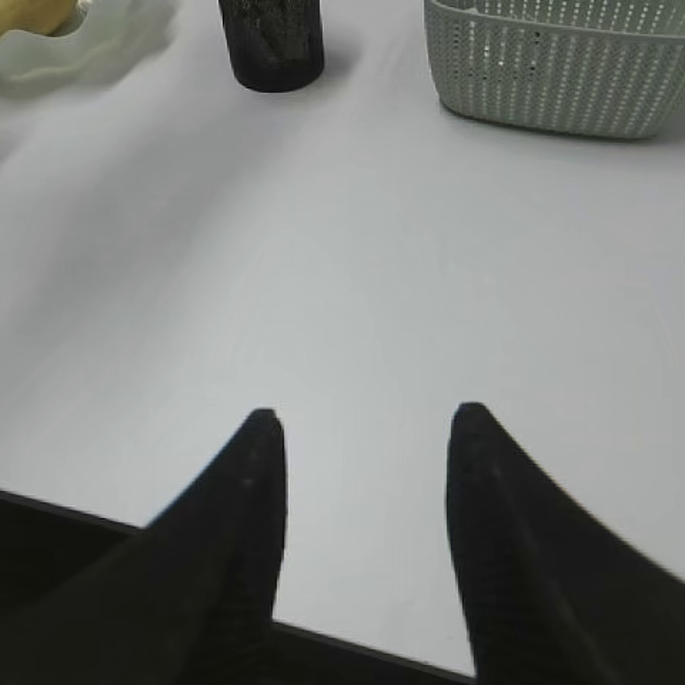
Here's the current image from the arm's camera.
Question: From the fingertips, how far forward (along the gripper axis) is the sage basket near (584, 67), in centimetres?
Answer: 38.0

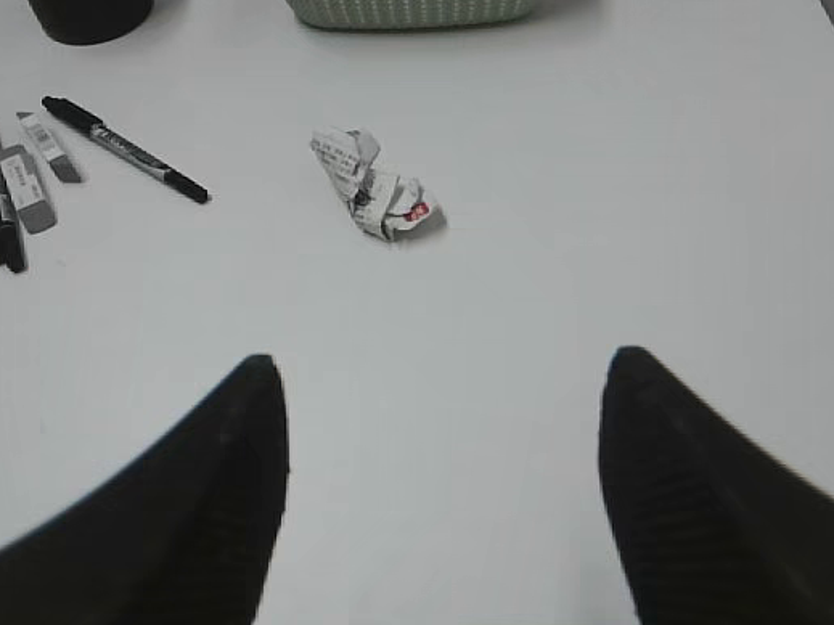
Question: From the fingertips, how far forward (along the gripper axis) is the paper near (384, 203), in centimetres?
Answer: 29.2

